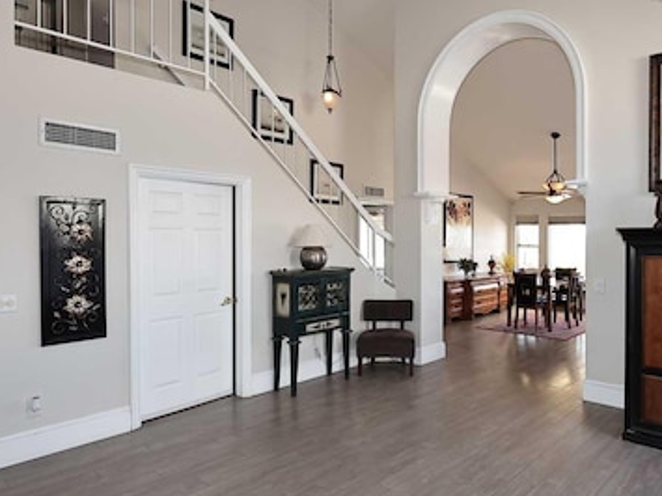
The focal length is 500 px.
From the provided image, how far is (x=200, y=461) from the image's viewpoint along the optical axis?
3.78 m

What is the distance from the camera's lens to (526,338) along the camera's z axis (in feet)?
24.2

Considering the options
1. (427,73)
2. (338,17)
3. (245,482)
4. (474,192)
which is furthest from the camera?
(474,192)

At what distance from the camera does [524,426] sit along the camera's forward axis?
12.9 ft

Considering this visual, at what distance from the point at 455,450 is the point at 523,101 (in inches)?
243

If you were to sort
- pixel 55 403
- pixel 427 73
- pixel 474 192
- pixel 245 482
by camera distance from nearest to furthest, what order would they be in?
pixel 245 482 → pixel 55 403 → pixel 427 73 → pixel 474 192

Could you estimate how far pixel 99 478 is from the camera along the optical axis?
3631mm

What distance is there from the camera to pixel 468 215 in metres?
10.5

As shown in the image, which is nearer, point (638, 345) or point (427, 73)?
point (638, 345)

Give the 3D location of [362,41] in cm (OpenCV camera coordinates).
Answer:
(56, -335, 809)

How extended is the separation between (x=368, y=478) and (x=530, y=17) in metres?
4.47

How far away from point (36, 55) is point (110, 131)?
0.67m

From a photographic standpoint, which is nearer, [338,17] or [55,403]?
[55,403]

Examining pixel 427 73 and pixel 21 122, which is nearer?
pixel 21 122

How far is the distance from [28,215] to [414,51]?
14.2 ft

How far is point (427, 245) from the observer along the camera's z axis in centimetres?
602

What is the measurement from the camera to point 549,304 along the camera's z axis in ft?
25.6

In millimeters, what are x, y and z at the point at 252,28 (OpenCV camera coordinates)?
(-1000, -2989, 7065)

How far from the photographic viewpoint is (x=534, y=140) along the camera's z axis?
8.75 m

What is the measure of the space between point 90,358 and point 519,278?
253 inches

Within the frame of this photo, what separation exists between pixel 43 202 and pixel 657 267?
454 centimetres

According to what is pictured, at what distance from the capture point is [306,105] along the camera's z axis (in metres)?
7.72

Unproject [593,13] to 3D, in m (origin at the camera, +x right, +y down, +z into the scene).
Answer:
(2.46, -2.20, 4.27)
